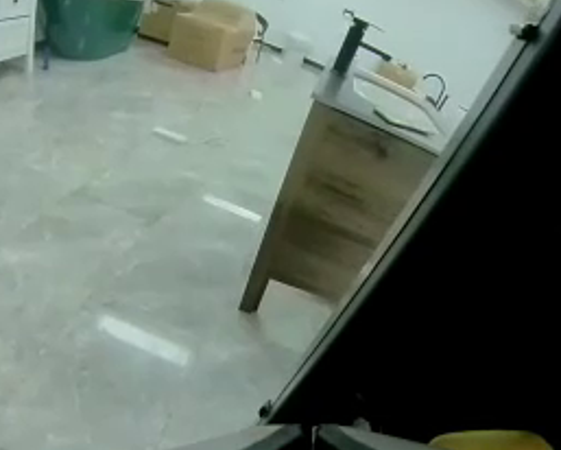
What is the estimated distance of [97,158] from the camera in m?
1.678

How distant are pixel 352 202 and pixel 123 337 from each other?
0.810 m

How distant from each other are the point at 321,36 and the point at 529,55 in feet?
19.315

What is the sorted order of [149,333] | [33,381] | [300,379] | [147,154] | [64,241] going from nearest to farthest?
[300,379] < [33,381] < [149,333] < [64,241] < [147,154]

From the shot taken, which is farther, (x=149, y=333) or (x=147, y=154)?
(x=147, y=154)

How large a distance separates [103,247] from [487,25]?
19.359 feet

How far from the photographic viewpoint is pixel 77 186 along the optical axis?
145.4cm

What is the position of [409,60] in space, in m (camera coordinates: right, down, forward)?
(2.026, -2.738, 4.884)

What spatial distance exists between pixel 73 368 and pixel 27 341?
0.173 meters

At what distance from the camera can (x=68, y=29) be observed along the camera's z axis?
105.51 inches

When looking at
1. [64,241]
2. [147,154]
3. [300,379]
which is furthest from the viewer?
[147,154]

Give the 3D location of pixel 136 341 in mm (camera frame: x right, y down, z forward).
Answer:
(-461, 357, 964)

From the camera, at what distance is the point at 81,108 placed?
2.082 m

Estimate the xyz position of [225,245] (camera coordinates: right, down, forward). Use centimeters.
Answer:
(-24.2, 8.9, 144.8)

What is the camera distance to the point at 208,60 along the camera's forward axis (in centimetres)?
355.9

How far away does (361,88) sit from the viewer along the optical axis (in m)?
1.021

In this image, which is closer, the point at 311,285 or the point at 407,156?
the point at 407,156

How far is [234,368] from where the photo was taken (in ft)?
3.266

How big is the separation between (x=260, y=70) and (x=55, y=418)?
4.613 meters

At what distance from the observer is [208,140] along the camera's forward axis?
221.3 cm

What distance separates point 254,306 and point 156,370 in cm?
41.2

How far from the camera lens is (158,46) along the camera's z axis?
13.015 feet

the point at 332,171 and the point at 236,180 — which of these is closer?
the point at 332,171
